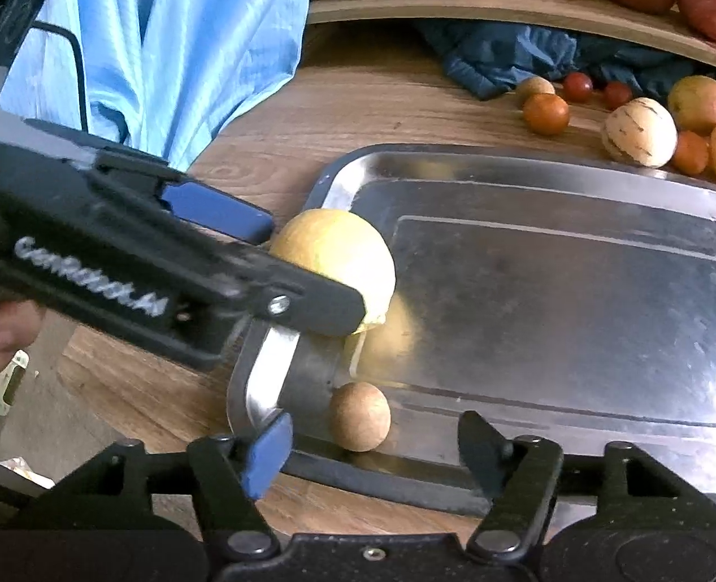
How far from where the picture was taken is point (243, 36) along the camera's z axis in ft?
0.981

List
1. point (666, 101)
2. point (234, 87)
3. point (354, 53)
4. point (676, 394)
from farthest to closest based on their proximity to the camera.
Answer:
point (354, 53)
point (234, 87)
point (666, 101)
point (676, 394)

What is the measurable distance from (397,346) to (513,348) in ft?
0.179

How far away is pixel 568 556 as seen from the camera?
1.79 inches

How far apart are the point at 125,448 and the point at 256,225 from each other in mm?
149

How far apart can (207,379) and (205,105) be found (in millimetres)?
227

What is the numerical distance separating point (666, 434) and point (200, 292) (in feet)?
0.614

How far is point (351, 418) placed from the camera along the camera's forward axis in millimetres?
160

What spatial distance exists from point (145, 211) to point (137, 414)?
17.3 centimetres

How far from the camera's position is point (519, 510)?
0.199 feet

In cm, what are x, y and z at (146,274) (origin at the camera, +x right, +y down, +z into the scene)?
(-4.1, -0.4, 7.5)

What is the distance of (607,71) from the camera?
26.2cm

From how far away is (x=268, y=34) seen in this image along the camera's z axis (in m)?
0.326

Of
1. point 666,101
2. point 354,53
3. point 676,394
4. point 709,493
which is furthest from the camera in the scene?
point 354,53

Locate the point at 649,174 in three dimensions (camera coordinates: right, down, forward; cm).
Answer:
(17.2, -7.3, 20.3)

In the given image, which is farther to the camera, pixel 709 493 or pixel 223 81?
pixel 223 81

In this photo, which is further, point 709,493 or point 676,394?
point 676,394

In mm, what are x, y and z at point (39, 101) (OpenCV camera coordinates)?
(-222, -136, 210)

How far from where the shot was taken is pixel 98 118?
0.784 ft

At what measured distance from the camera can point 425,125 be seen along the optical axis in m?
0.291

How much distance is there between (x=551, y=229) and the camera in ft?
0.707

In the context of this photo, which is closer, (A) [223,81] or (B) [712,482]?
(B) [712,482]

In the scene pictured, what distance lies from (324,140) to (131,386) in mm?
219
